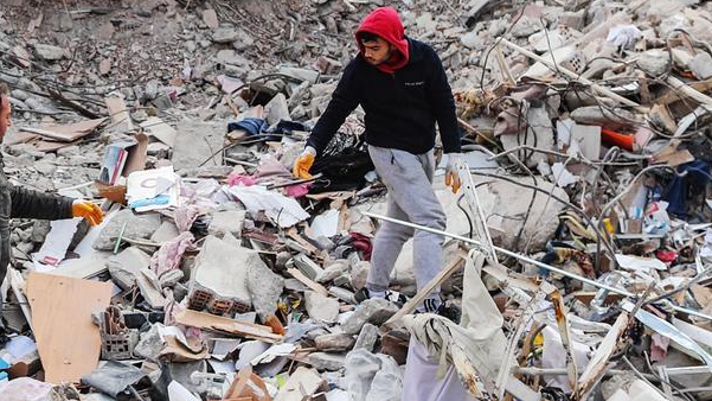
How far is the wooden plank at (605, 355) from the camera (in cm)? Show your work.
Edges: (628, 312), (578, 396)
Actual span ≈ 44.8 cm
Span in pixels = √((628 - 578)² + (396 - 312)²) = 98 px
Focal length ≈ 1020 px
Depth = focal length · actual span / span in pixels = 1020 · 44.8 / 98 = 466.3 cm
